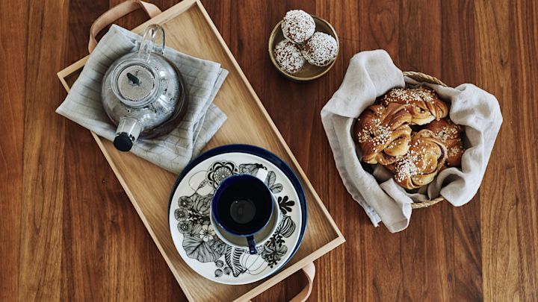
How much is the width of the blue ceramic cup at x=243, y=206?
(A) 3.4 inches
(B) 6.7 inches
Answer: (A) 3.4 inches
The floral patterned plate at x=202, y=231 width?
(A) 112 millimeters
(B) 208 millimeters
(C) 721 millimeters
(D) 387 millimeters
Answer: (B) 208 millimeters
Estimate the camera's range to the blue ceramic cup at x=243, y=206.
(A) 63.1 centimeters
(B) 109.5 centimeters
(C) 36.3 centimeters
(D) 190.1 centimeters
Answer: (B) 109.5 centimeters
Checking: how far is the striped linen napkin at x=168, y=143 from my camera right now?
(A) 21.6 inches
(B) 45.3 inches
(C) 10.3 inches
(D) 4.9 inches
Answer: (B) 45.3 inches
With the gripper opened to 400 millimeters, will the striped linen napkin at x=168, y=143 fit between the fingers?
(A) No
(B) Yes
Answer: (B) Yes
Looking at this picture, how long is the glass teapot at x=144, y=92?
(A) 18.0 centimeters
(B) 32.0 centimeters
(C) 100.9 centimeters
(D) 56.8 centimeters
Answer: (A) 18.0 centimeters
